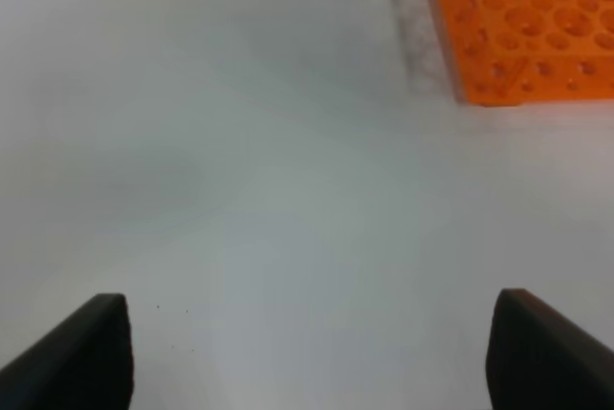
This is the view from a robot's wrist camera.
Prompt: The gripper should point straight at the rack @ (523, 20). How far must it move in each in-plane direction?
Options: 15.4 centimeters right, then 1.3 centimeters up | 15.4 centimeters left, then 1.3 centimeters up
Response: 15.4 centimeters right, then 1.3 centimeters up

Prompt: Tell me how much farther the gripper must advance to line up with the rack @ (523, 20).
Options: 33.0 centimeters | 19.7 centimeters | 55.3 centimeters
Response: 33.0 centimeters

